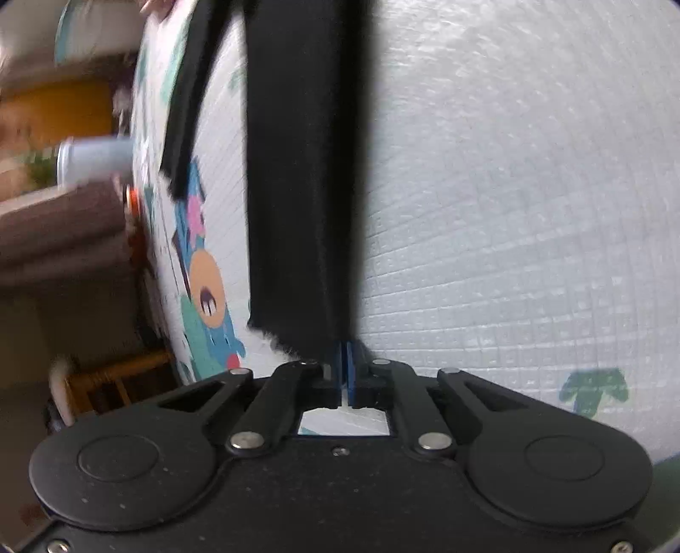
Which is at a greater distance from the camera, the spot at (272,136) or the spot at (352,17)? spot at (272,136)
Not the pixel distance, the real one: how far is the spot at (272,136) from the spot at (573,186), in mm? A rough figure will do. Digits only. 181
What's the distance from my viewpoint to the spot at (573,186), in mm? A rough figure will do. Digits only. 84
